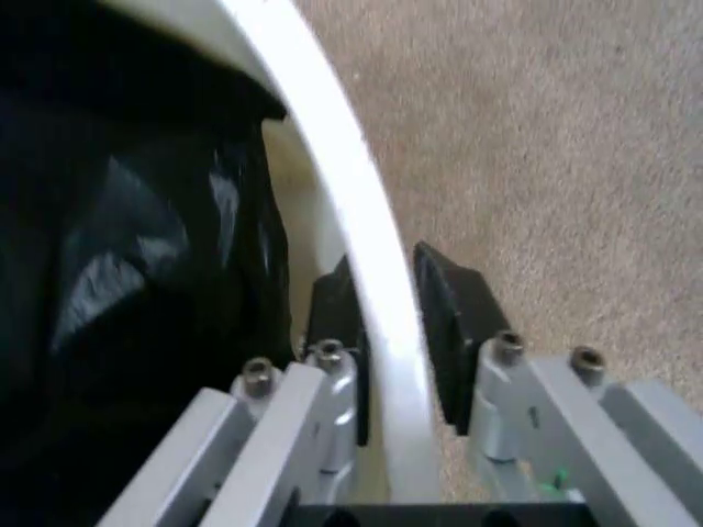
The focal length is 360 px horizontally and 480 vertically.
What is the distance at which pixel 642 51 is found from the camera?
29.1 centimetres

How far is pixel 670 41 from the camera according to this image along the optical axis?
0.287 meters

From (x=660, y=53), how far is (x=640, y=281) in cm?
14.1

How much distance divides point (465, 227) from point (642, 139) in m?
0.151

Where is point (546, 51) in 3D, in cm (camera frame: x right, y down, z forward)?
(17.2, -13.9, 30.6)

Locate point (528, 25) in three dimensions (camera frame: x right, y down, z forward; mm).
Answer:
(158, -156, 308)

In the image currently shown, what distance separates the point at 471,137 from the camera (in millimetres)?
320

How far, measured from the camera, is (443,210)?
32.7 centimetres

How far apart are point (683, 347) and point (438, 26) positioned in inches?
11.42

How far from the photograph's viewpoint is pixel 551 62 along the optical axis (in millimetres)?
305

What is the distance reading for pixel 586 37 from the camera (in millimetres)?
300

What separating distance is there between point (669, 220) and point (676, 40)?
109 millimetres

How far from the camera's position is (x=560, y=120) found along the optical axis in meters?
0.305

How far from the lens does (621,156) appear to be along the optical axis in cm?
29.6

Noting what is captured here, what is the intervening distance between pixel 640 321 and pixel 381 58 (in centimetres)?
28.3

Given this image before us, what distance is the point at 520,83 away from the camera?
1.021 ft

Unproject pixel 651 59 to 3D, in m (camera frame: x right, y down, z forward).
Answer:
(0.251, -0.126, 0.290)

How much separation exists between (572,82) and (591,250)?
109 millimetres
